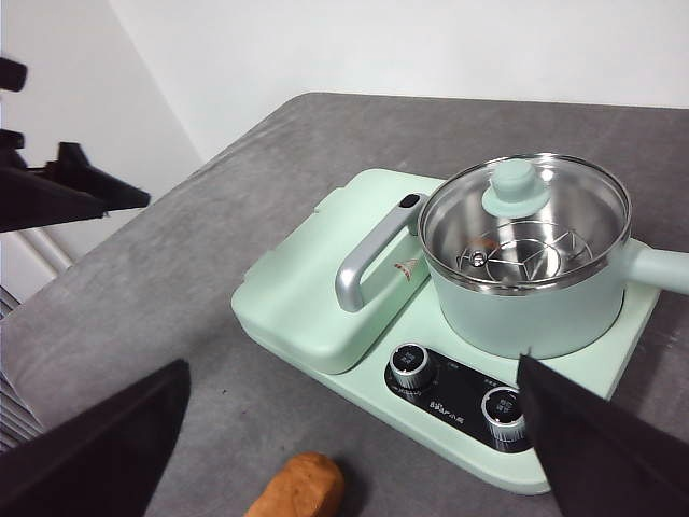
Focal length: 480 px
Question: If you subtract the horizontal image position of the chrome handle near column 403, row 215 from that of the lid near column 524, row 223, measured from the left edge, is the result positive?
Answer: Yes

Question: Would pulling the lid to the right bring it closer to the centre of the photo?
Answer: No

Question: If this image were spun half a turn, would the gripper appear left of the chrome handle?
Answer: No

